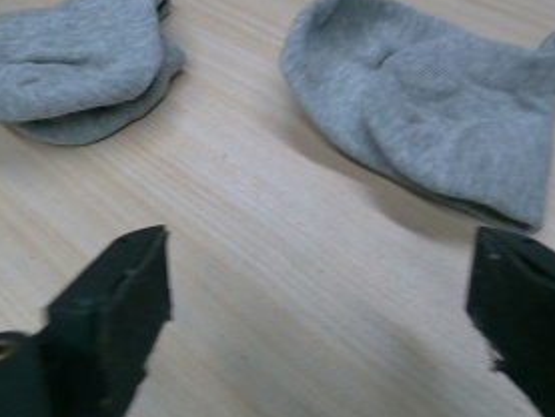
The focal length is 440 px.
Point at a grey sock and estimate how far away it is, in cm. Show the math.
Location: (429, 99)
Edges: (284, 66), (549, 130)
Size in pixels = sqrt((549 - 284)**2 + (130 - 66)**2) = 273 px
Real size ~ 8.9 cm
Depth = focal length * real size / size in pixels = 440 * 8.9 / 273 = 14.3 cm
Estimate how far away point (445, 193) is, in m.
0.126
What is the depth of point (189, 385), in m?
0.118
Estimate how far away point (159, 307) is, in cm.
8.4
